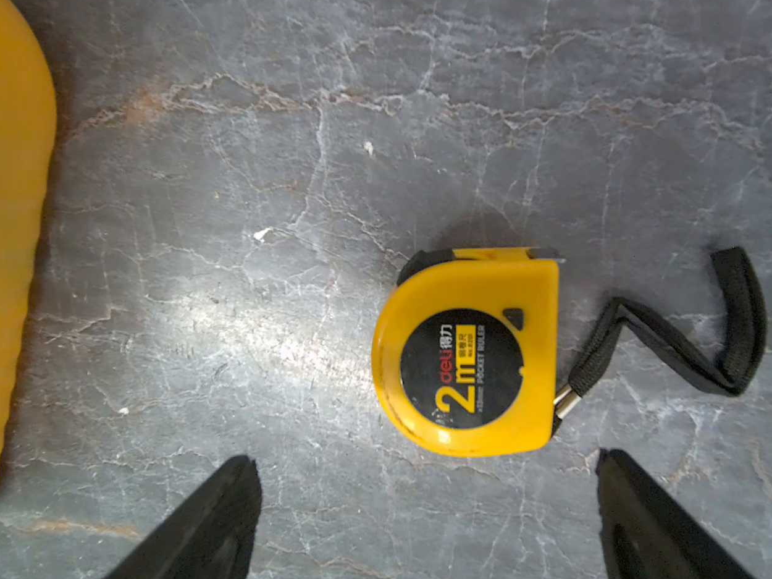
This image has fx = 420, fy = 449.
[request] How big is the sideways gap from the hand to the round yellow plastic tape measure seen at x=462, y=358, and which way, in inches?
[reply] 0.4 inches to the right.
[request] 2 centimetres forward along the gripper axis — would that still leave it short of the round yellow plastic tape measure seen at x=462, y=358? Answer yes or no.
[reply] Yes.
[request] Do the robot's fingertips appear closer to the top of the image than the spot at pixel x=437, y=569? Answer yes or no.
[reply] Yes.
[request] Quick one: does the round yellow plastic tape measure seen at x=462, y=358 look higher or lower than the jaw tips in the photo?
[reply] Higher.
